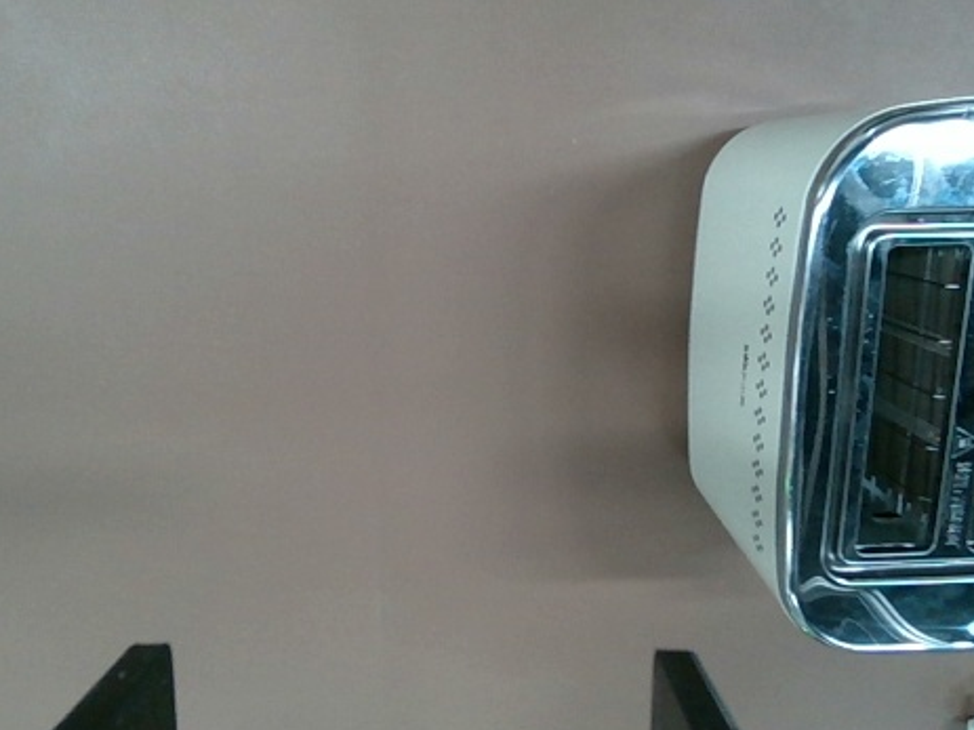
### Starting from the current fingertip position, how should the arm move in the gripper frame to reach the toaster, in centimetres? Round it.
right: 21, then up: 5, then forward: 20

